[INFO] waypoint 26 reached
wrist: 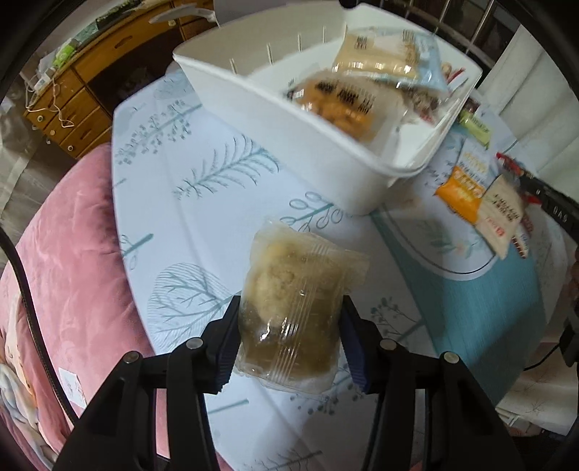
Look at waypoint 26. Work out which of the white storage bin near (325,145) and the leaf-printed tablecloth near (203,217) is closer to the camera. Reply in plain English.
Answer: The white storage bin is closer to the camera.
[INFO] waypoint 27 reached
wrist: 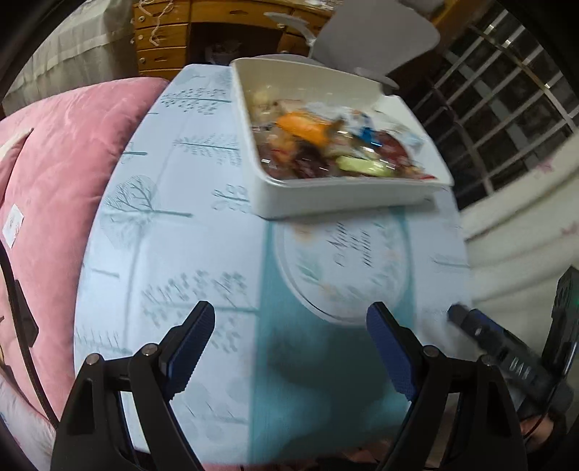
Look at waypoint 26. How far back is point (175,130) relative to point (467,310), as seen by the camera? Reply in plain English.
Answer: By about 5 centimeters.
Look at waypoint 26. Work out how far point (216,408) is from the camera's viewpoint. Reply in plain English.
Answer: Close to 15 centimeters.
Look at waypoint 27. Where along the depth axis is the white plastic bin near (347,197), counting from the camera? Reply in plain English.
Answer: Estimated at 23 centimeters.
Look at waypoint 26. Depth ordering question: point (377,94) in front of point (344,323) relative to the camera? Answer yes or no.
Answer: No.
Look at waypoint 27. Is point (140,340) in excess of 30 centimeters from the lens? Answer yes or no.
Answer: No.
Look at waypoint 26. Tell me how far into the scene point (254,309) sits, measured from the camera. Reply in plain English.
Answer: About 10 centimeters from the camera.
